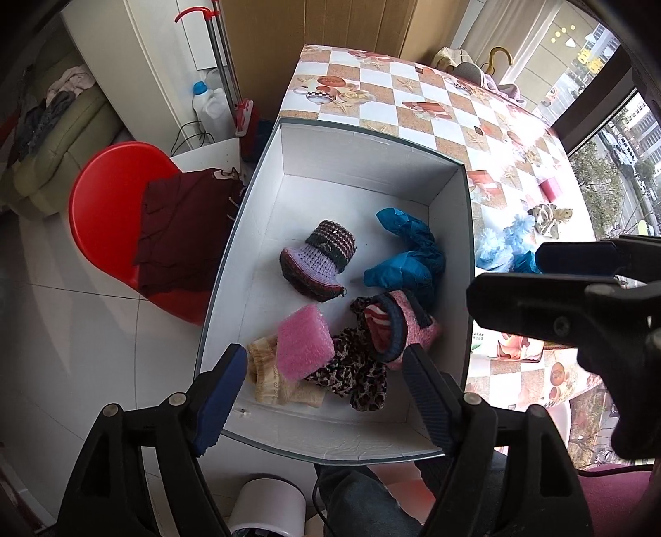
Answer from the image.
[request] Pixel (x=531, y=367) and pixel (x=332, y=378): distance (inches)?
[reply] 12.4 in.
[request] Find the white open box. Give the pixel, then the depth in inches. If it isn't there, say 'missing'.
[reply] (x=364, y=152), 9.8 in
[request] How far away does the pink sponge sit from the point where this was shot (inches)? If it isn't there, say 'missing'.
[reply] 7.5 in.
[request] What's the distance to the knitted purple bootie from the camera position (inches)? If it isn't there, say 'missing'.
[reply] 9.3 in.
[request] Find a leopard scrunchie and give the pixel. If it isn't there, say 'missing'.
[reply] (x=355, y=374)
